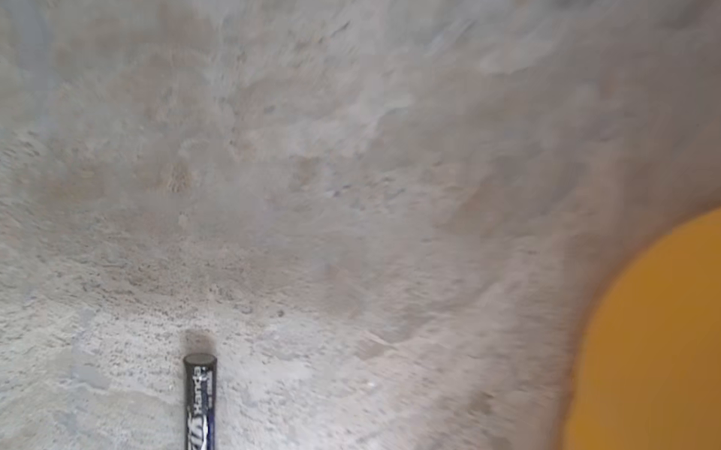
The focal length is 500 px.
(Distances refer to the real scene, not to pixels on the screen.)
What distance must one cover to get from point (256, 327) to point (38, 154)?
0.241 feet

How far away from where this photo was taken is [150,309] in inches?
5.09

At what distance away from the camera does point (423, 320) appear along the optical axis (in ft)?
0.47

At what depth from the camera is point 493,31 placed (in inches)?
5.37

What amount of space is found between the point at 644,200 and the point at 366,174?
6.8cm

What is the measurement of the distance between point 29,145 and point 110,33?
0.115 ft

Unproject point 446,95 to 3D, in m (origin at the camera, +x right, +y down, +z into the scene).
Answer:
(0.019, -0.029, 0.137)

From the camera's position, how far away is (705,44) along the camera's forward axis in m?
0.15

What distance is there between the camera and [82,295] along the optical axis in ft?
0.41

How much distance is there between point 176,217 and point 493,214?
3.22 inches

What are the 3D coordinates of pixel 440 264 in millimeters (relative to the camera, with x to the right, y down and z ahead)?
(19, 10, 143)

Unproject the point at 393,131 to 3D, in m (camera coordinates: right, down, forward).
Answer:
(0.006, -0.021, 0.136)

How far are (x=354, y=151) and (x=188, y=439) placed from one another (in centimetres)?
8.7

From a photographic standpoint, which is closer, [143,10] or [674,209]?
[143,10]

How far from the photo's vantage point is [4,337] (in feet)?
0.40

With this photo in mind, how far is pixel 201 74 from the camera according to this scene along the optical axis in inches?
4.90

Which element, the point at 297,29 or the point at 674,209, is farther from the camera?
the point at 674,209

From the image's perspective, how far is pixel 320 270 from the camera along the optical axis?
13.7 centimetres

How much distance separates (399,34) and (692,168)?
7.7cm

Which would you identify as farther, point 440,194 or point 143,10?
point 440,194

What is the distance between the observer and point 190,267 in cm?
13.0
